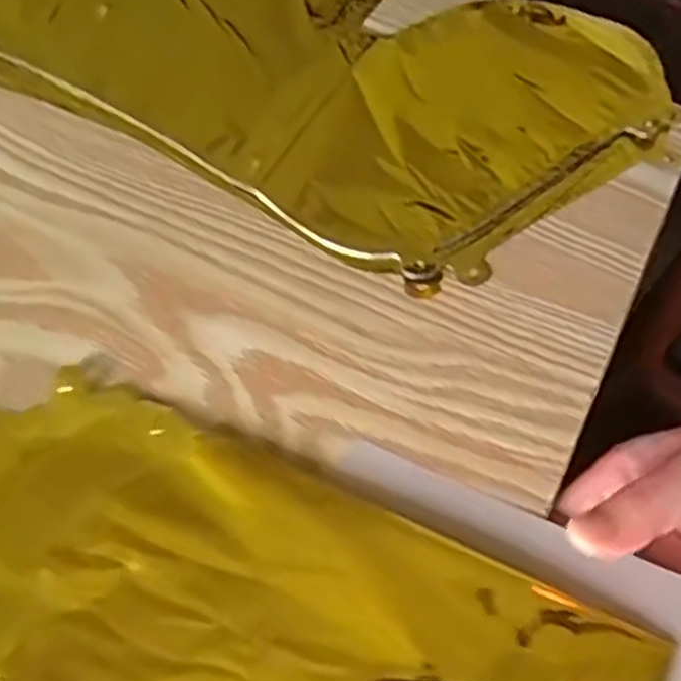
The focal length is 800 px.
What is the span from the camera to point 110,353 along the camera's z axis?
0.348m

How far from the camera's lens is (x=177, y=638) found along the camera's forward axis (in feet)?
0.947

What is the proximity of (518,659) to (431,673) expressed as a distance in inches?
1.23

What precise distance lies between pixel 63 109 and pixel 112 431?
18.9 cm

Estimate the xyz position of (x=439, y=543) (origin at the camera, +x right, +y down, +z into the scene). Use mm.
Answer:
(37, 77, 301)

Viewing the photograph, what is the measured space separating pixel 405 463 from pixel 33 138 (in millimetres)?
252

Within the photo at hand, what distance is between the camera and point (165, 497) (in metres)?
0.314

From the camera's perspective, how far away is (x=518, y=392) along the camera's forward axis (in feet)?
1.128

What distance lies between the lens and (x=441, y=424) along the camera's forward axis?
336 millimetres

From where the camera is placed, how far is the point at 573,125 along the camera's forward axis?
0.421 m

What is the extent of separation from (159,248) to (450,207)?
5.53 inches

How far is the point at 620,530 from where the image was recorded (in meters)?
0.269

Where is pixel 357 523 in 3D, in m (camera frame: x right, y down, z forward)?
(0.007, 0.070, 0.306)

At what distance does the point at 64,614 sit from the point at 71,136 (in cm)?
23.9

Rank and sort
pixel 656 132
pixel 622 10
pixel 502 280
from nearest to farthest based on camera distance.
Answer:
pixel 502 280 → pixel 656 132 → pixel 622 10

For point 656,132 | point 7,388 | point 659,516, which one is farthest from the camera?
point 656,132

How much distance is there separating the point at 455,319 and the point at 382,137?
0.113 metres

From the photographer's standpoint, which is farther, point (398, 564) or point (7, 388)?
point (7, 388)

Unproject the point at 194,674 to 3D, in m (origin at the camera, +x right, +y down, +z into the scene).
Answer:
(-0.051, 0.118, 0.281)

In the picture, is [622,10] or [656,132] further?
[622,10]

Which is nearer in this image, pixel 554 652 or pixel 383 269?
pixel 554 652

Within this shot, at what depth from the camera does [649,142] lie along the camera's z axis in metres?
0.419

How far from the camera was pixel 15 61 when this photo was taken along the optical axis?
0.439 metres
